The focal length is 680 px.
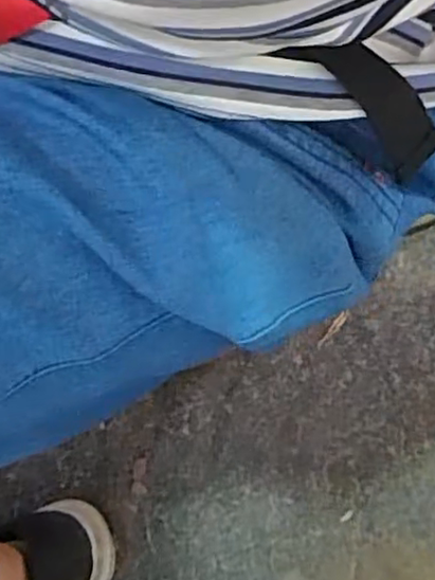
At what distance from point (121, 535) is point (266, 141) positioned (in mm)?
400

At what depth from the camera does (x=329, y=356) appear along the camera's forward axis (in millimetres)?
604

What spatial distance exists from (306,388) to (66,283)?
0.401 metres

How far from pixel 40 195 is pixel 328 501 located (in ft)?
1.426

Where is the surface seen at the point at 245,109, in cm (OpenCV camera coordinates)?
(1.0, -6.6, 24.5)

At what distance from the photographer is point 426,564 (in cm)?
54.5

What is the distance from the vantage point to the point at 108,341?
9.57 inches

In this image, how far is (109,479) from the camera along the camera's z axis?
0.569 m

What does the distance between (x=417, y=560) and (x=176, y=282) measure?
1.371ft

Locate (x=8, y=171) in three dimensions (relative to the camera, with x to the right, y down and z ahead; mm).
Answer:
(-62, -35, 203)

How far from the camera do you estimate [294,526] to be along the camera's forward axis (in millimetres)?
556

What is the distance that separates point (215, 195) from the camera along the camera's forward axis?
0.242m

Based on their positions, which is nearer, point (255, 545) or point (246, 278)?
point (246, 278)

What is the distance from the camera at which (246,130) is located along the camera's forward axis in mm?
261

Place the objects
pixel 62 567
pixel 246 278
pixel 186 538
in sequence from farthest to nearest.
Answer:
pixel 186 538, pixel 62 567, pixel 246 278

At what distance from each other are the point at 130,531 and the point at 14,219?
409 mm

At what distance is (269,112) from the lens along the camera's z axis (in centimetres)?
24.5

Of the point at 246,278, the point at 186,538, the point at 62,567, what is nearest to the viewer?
the point at 246,278

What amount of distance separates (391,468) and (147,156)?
42.6cm

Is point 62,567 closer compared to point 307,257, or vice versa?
point 307,257

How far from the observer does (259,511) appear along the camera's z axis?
560 millimetres

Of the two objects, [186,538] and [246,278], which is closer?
[246,278]

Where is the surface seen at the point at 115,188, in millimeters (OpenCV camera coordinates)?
(-35, -34, 231)
